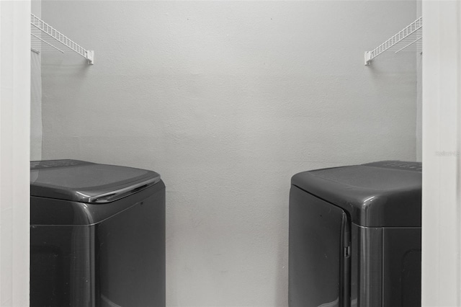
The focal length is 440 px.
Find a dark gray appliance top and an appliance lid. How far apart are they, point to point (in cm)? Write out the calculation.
Dark gray appliance top: pixel (369, 191), depth ≈ 170.7 cm
Appliance lid: pixel (86, 180), depth ≈ 186.8 cm
Gap in the image plane ≈ 116.0 cm
Depth gap = 186.8 − 170.7 = 16.1 cm
Total distance = √(gap in the image plane² + depth gap²) = √(116.0² + 16.1²) = 117.1 cm
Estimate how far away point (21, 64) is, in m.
1.163
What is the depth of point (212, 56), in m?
2.605
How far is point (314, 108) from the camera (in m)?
2.629
